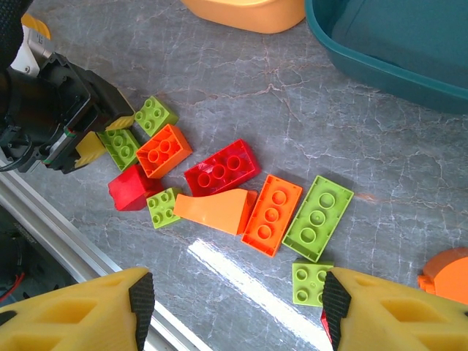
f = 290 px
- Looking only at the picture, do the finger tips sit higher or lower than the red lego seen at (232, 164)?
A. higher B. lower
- B. lower
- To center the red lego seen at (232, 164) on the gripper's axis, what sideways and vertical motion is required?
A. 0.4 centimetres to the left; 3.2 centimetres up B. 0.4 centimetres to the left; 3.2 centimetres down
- B. 0.4 centimetres to the left; 3.2 centimetres down
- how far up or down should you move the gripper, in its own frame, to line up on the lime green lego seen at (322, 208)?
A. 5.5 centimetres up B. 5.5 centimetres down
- B. 5.5 centimetres down
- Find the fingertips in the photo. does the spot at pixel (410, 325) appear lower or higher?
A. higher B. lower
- B. lower
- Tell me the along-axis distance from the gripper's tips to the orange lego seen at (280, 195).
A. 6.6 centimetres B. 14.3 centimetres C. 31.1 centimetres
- B. 14.3 centimetres
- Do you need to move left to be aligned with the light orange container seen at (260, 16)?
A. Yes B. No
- B. No
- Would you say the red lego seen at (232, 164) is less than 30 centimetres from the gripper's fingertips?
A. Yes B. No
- A. Yes
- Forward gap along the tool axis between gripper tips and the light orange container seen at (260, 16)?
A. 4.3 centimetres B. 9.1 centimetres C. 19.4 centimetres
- C. 19.4 centimetres
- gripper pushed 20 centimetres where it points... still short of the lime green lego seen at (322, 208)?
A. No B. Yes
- A. No
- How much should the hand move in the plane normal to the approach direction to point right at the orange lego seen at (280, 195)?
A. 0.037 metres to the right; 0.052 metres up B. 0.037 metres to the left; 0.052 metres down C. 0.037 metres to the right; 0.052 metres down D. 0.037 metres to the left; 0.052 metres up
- C. 0.037 metres to the right; 0.052 metres down
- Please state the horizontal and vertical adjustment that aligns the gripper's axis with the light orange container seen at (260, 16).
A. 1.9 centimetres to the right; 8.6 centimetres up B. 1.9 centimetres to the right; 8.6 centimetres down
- A. 1.9 centimetres to the right; 8.6 centimetres up
